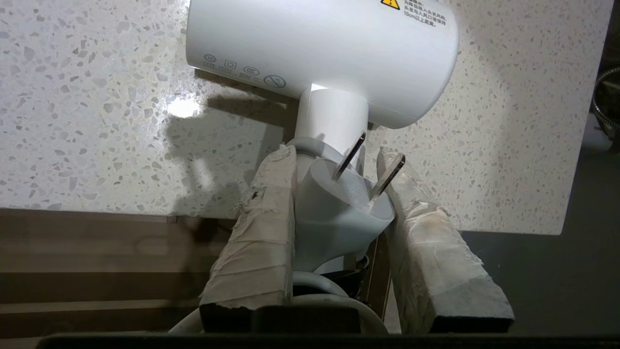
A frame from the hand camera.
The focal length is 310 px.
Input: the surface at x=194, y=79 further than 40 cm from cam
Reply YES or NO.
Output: NO.
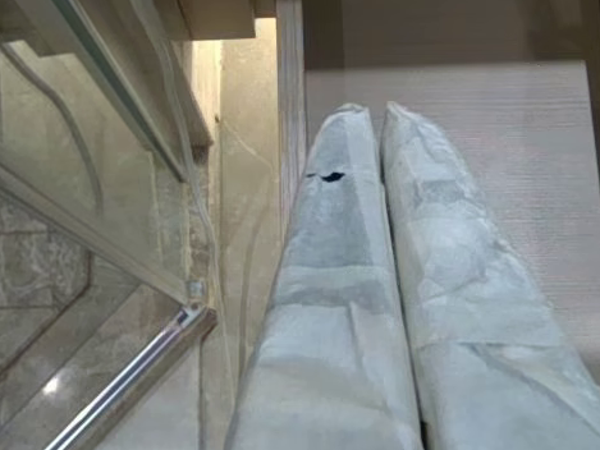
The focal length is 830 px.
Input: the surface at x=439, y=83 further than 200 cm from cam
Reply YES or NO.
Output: NO.
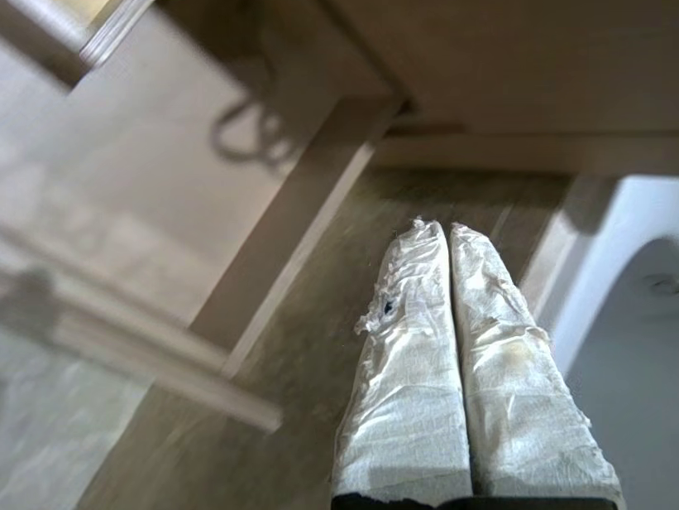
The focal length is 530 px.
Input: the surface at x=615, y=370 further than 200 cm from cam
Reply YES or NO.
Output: NO.
